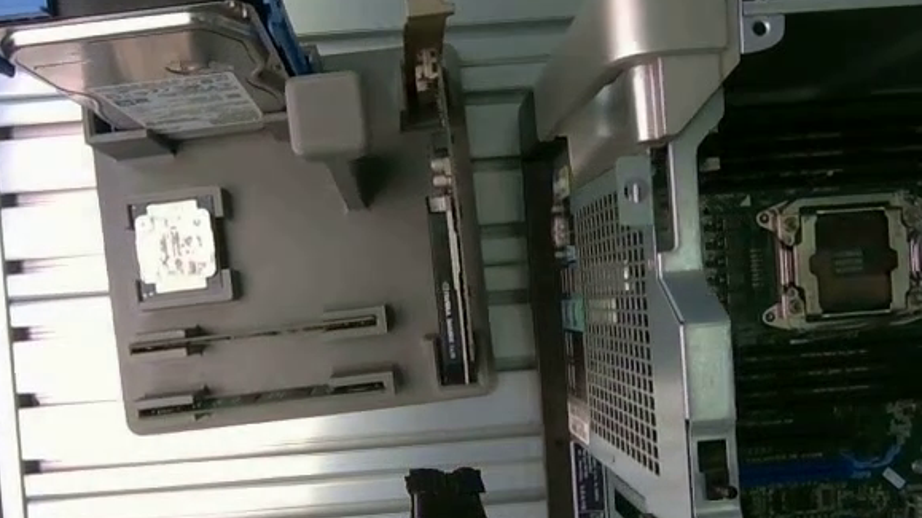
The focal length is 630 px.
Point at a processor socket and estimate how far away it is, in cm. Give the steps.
Location: (846, 247)
Edges: (838, 196), (846, 325)
Apparent span = √((846 - 838)² + (325 - 196)²) = 129 px
Actual span ≈ 7.4 cm
Distance from the camera = focal length × actual span / apparent span = 630 × 7.4 / 129 = 36.1 cm
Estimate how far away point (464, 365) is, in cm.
29.6
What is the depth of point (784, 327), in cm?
35.5
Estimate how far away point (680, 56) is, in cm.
20.6
